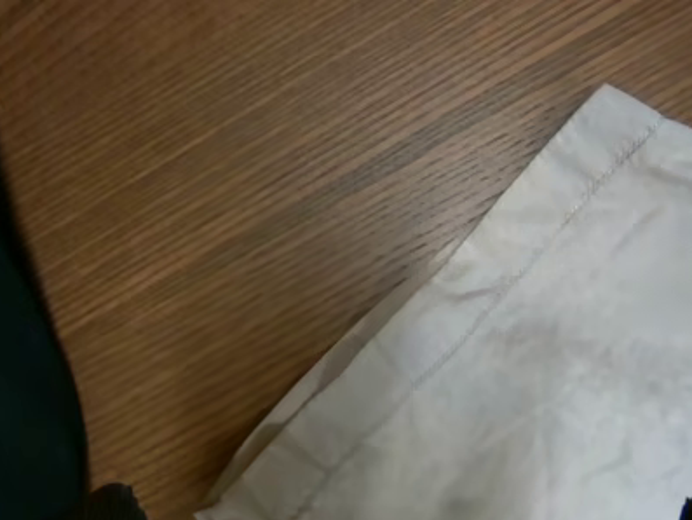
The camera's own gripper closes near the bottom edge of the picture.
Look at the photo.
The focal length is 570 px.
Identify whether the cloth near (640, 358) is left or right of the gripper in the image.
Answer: With the gripper as reference, the cloth near (640, 358) sits to the right.
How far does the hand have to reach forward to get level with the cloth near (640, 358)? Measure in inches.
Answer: Moving straight along its axis, the tool tip reaches the level of the cloth near (640, 358) after 5.5 in.
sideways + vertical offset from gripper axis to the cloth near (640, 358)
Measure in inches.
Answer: Aligning the claw with the cloth near (640, 358) in the gripper frame takes 3.9 in to the right and 2.0 in down.
